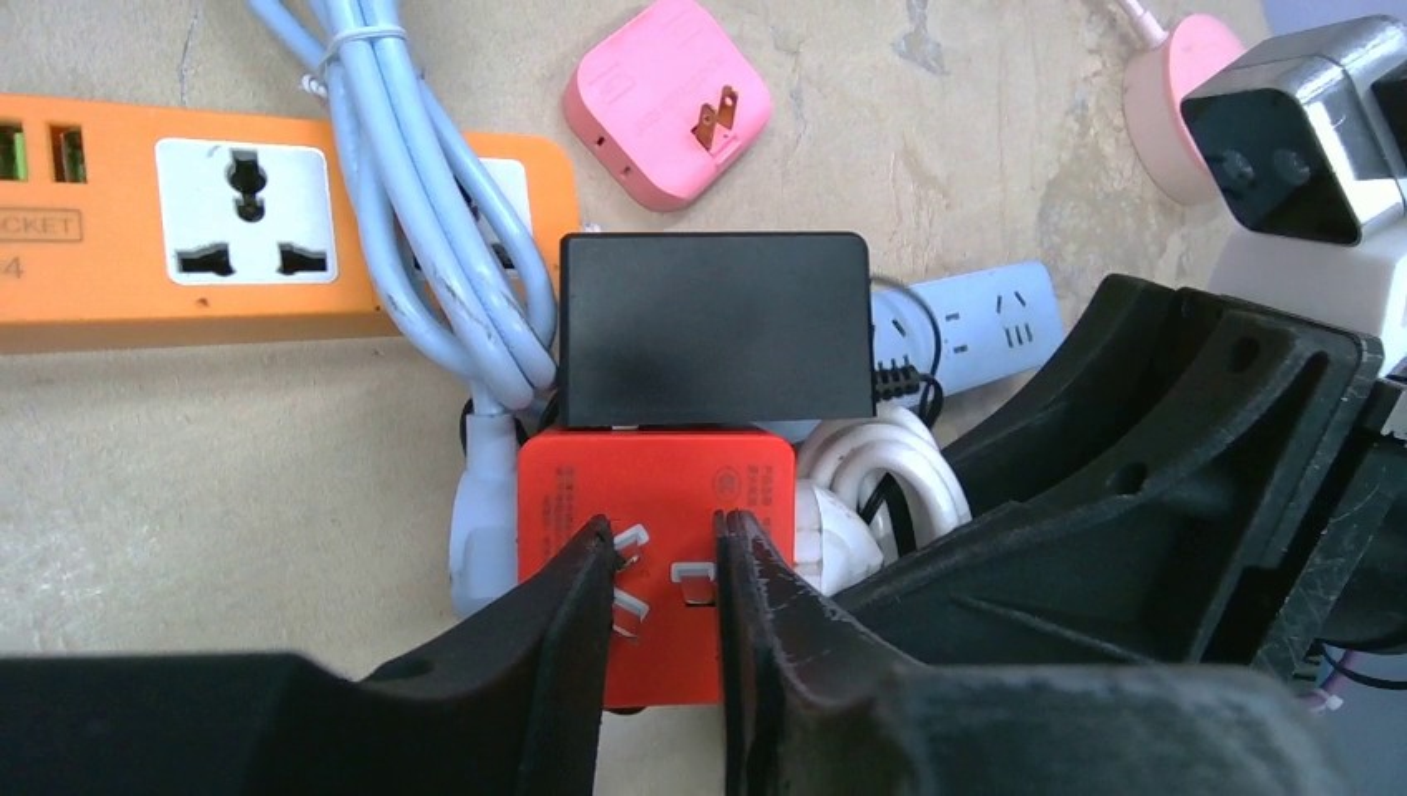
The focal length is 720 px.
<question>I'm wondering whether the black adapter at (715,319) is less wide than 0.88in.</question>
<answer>no</answer>
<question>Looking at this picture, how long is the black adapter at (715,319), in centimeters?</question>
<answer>7.0cm</answer>
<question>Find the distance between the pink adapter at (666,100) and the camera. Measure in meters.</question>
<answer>0.237m</answer>
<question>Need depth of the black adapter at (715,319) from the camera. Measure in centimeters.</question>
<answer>16.0cm</answer>
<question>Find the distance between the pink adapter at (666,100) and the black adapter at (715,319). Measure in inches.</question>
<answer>4.5in</answer>
